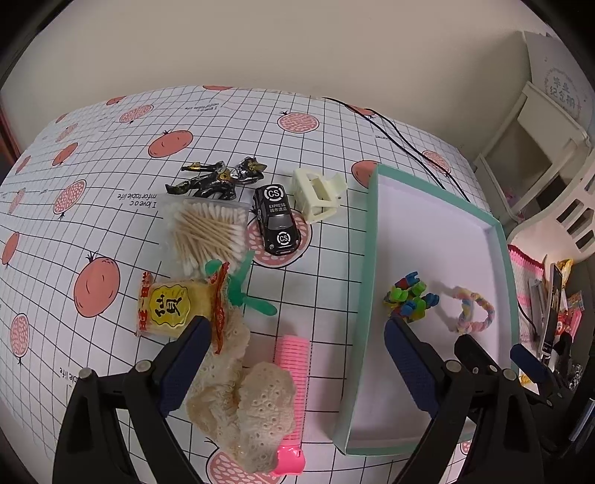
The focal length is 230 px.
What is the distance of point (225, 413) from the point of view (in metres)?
0.114

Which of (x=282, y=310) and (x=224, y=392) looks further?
(x=282, y=310)

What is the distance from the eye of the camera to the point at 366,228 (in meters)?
0.232

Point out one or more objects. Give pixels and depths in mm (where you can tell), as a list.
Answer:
- pink comb [300, 372]: 141 mm
- tablecloth [112, 156]: 236 mm
- lace scrunchie [242, 402]

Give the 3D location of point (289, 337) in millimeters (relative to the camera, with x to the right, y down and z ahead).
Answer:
(-5, 56, 151)

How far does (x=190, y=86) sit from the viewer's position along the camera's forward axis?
0.333m

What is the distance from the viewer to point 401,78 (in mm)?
329

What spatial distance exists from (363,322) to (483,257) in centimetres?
23.1

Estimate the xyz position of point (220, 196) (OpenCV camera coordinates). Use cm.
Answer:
(-7.6, -5.9, 21.4)

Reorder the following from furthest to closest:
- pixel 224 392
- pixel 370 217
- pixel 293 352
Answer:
1. pixel 370 217
2. pixel 293 352
3. pixel 224 392

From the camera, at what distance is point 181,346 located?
0.259 feet

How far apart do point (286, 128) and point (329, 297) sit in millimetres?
250

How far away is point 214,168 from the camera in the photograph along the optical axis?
0.207 metres

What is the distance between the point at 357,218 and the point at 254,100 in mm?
290

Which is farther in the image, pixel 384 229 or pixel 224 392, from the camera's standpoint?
pixel 384 229

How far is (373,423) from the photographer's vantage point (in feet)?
0.476

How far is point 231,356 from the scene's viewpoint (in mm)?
119

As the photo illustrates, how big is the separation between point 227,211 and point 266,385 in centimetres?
14.6
